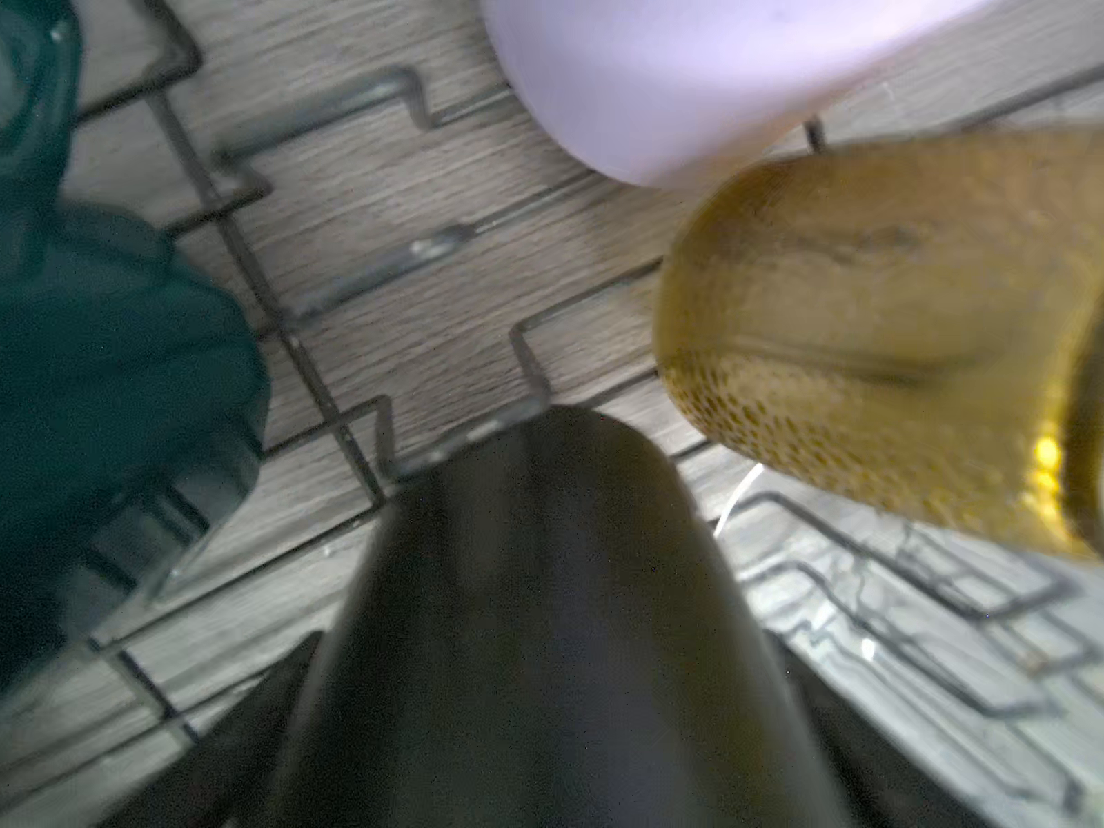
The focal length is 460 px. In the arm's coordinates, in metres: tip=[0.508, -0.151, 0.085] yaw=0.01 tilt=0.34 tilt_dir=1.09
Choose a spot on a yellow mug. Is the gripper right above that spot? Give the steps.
Yellow mug: at (917, 314)
Spot straight below the gripper: (504, 535)
Offset right in the picture ≈ 0.050 m
Offset up in the picture ≈ 0.066 m
Picture right, in the arm's axes = (cos(yaw), sin(yaw)) = (cos(0.01), sin(0.01)) = (1.000, 0.010)
Picture up, in the arm's axes = (-sin(yaw), cos(yaw)) = (-0.010, 1.000)
Move = offset right × picture right + offset up × picture up = 0.050 × (1.000, 0.010) + 0.066 × (-0.010, 1.000) = (0.049, 0.067) m
New position = tip + move = (0.508, -0.151) + (0.049, 0.067) = (0.557, -0.084) m
Distance to move = √(0.049² + 0.067²) = 0.083 m
Lined up (within 0.02 m)? 0.083 ≥ 0.02, so no
